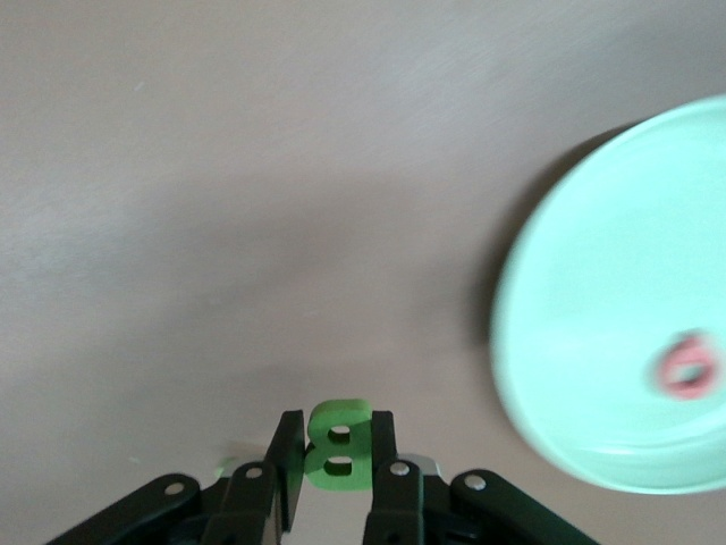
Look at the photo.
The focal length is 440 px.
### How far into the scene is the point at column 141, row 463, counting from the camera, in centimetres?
25cm

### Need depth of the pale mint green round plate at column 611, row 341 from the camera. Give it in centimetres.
23cm

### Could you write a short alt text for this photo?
A black gripper holds a green figure eight near a mint plate with a small pink piece on it.

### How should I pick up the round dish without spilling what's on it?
Hold it by the rim and keep it level so the small pink piece doesn't slide off.

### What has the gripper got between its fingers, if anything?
a green number 8

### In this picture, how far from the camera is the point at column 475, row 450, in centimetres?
25cm

